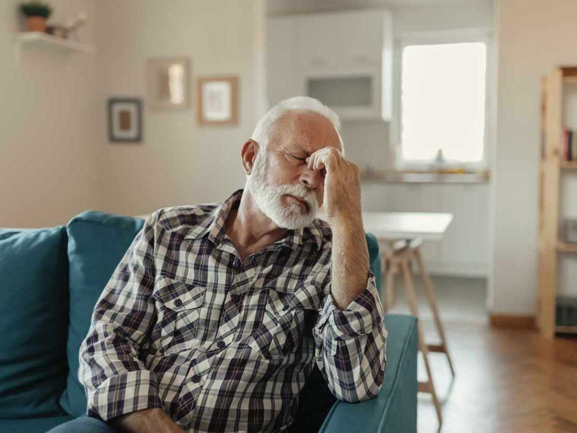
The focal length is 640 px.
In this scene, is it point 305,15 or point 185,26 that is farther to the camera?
point 305,15

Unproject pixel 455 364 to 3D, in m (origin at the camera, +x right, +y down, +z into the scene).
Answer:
(0.88, 0.78, 3.38)

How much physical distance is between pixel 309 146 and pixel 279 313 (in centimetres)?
39

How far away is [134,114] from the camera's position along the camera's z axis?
4.71 m

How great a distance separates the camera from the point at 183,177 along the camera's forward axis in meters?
4.68

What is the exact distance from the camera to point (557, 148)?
3.72 metres

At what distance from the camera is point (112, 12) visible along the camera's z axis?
4686 mm

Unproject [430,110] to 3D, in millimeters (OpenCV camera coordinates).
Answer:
(1459, -1090, 6598)

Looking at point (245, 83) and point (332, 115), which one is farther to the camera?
point (245, 83)

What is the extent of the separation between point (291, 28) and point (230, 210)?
4697 millimetres

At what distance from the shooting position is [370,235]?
1617 mm

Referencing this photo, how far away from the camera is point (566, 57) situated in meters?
3.90

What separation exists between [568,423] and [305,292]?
5.76ft

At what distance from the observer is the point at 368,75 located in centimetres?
586

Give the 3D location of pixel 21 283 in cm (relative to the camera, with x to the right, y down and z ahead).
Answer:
(-69, 17, 165)

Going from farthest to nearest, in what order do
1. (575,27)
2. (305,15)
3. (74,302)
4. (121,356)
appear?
(305,15), (575,27), (74,302), (121,356)

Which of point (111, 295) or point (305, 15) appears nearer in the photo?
point (111, 295)

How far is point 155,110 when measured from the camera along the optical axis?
4681mm

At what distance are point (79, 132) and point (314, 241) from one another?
11.3ft

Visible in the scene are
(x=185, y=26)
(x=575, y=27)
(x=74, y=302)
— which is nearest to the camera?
(x=74, y=302)

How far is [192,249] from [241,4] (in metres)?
3.35

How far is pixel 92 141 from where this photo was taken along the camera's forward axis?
468 centimetres

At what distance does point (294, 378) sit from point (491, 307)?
2.98m
